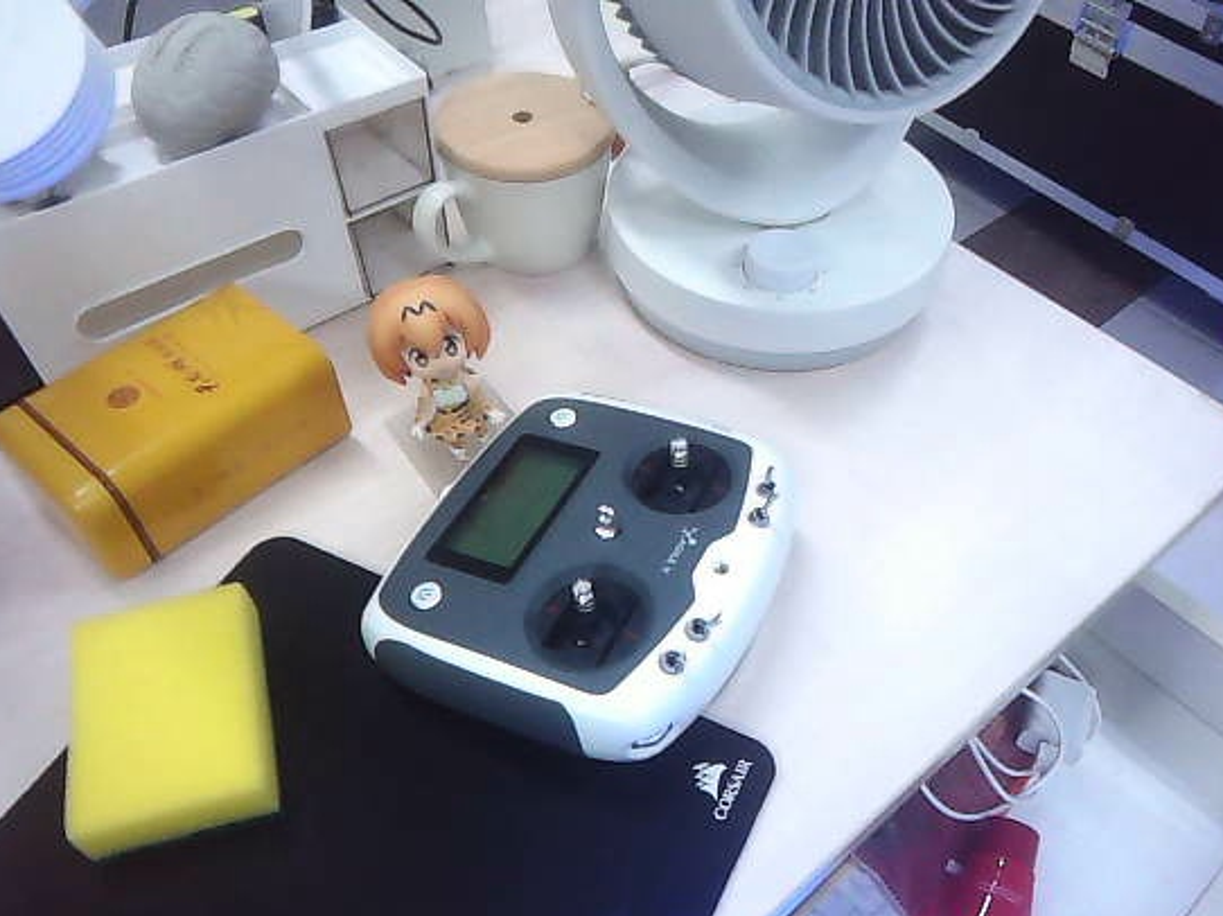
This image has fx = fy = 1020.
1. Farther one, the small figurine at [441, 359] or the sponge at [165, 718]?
the small figurine
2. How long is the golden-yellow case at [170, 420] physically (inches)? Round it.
approx. 5 in
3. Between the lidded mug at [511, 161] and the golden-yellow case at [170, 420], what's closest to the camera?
the golden-yellow case
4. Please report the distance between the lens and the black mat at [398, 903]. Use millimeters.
approx. 397 mm
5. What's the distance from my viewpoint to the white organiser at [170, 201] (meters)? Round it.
approx. 0.49 m
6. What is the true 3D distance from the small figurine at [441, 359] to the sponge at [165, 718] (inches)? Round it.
approx. 8 in
